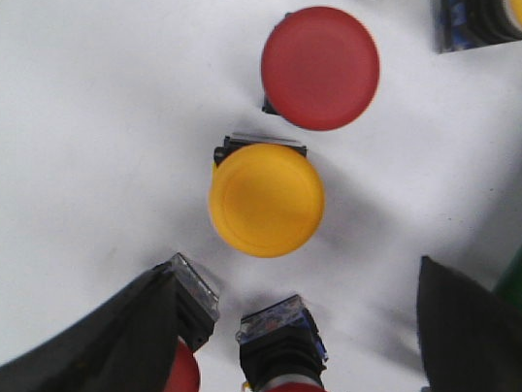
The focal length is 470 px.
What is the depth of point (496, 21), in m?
0.18
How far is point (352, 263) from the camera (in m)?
0.24
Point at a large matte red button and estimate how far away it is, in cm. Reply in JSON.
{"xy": [320, 65], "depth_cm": 14.9}
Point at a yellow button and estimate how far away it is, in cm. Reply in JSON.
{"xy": [267, 192], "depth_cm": 15.5}
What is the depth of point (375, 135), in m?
0.23
